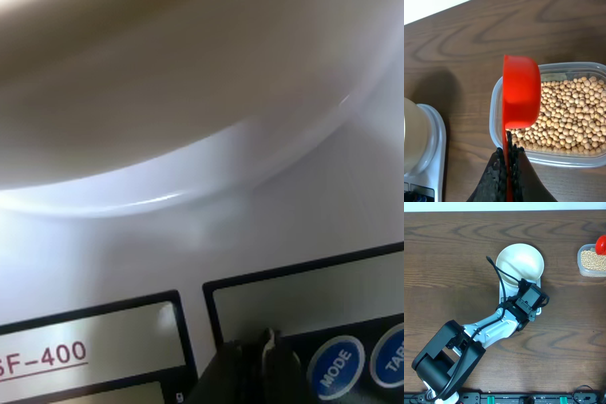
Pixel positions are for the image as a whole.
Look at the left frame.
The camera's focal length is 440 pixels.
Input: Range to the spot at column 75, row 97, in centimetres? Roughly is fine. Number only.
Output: 10
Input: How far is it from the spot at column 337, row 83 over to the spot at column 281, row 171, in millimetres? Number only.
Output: 23
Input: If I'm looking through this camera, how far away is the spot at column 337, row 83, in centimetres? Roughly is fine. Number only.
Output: 9
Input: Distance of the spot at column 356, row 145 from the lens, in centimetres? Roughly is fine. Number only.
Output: 9
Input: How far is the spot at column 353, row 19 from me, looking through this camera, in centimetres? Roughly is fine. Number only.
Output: 10
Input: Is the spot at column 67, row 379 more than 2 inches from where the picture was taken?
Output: yes
